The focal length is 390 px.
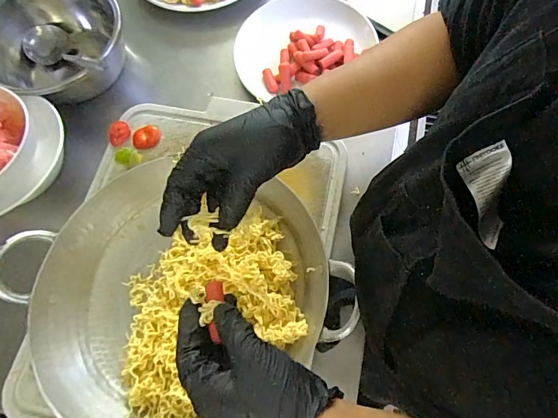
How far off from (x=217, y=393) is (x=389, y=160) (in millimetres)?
389

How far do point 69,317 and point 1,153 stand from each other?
21.7cm

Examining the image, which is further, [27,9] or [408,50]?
[27,9]

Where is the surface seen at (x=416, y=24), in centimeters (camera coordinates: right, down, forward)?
(14.2, -18.9, 36.8)

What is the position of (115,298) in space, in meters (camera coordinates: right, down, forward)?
(-0.205, 0.112, 0.553)

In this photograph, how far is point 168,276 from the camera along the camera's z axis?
1.684 feet

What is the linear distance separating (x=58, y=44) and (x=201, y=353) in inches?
25.58

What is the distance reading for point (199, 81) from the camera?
0.67m

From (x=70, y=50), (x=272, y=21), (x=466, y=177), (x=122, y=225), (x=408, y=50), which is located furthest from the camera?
(x=70, y=50)

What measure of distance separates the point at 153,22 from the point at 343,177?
452 millimetres

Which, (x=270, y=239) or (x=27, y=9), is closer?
(x=270, y=239)

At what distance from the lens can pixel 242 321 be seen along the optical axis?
323 mm

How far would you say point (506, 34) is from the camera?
0.26m

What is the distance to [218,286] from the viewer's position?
1.193 ft

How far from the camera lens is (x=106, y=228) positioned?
21.61 inches

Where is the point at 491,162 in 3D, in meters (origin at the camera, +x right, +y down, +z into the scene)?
(0.126, -0.028, 0.215)

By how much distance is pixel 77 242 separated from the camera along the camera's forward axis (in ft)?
1.73

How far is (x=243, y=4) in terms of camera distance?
2.261 ft

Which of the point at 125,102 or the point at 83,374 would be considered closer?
the point at 83,374

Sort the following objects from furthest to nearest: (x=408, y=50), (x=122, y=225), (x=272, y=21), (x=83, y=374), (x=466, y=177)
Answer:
(x=272, y=21) > (x=122, y=225) > (x=83, y=374) > (x=408, y=50) > (x=466, y=177)

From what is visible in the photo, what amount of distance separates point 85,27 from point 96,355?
21.39 inches

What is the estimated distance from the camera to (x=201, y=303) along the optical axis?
354 millimetres

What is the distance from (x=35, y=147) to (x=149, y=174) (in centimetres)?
17.2
